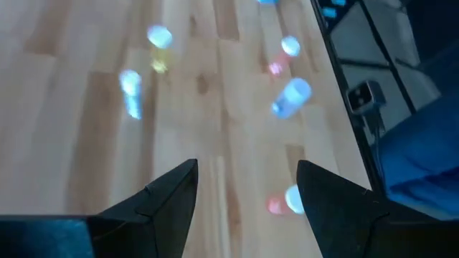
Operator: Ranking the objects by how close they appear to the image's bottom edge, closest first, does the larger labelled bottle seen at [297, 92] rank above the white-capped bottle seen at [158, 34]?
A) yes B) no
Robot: A
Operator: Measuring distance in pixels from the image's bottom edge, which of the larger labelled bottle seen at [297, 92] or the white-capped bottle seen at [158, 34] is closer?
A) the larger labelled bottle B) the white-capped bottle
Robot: A
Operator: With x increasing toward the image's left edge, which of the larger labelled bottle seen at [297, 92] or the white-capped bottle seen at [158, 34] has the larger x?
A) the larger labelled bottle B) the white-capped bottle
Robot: B
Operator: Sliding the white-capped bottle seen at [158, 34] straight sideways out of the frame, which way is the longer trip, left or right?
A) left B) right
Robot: B
